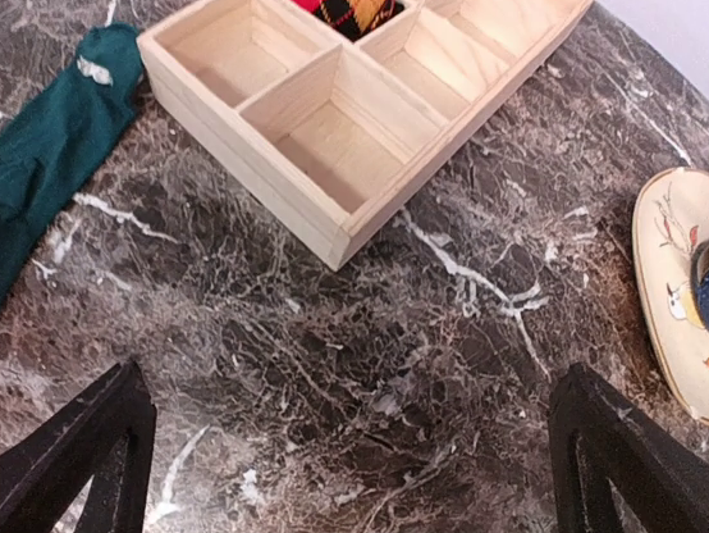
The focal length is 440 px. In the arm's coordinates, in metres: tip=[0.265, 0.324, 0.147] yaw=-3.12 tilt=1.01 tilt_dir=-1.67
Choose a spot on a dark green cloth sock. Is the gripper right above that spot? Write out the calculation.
Dark green cloth sock: at (68, 128)
Spot straight below the gripper: (302, 405)
Gap right in the picture: about -0.151 m
Gap up in the picture: about 0.143 m
Picture right, in the arm's axes = (cos(yaw), sin(yaw)) = (cos(-3.12), sin(-3.12)) = (-1.000, -0.022)
Picture up, in the arm's axes = (-sin(yaw), cos(yaw)) = (0.022, -1.000)
Move = gap right * picture right + gap up * picture up = -0.151 * (-1.000, -0.022) + 0.143 * (0.022, -1.000) = (0.154, -0.140) m
Target = tip + move = (0.265, 0.324) + (0.154, -0.140) = (0.419, 0.184) m
Length of the move = sqrt(0.154^2 + (-0.140)^2) = 0.208 m
Lined up (within 0.02 m)? 0.208 >= 0.02, so no
